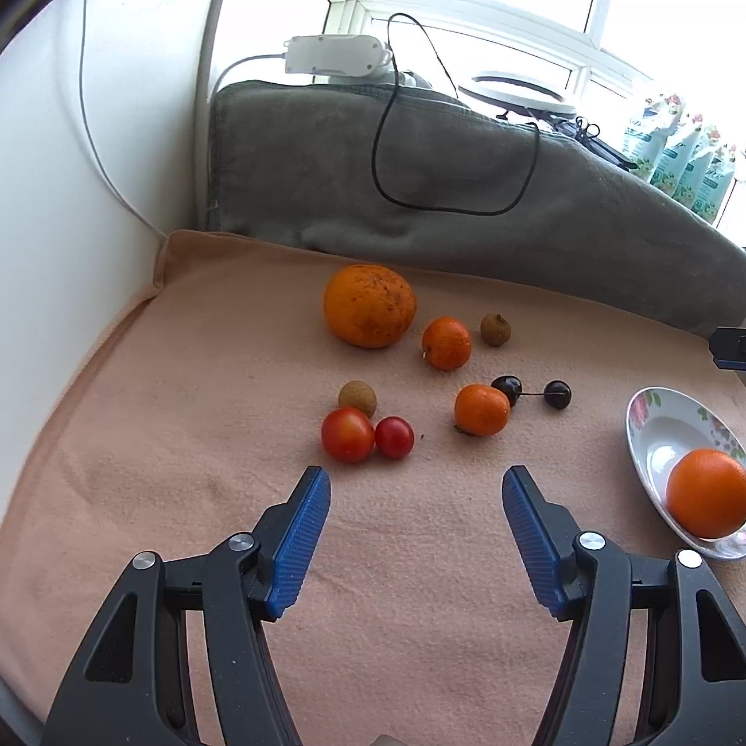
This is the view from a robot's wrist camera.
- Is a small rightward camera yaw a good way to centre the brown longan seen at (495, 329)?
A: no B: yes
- B
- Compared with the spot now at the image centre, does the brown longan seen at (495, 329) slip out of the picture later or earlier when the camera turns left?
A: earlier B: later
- A
